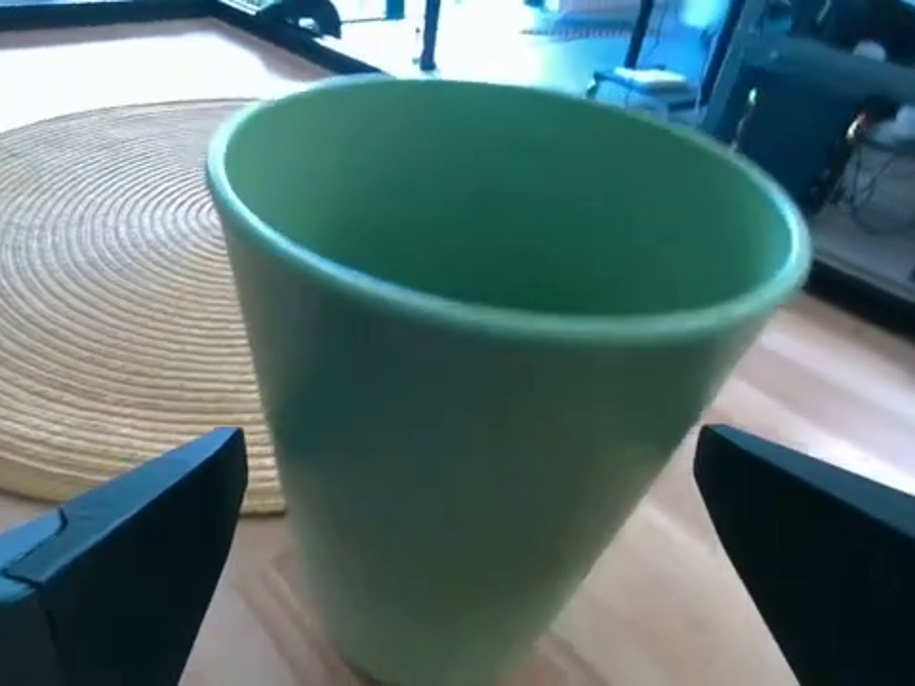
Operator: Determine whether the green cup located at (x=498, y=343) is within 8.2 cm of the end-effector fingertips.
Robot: yes
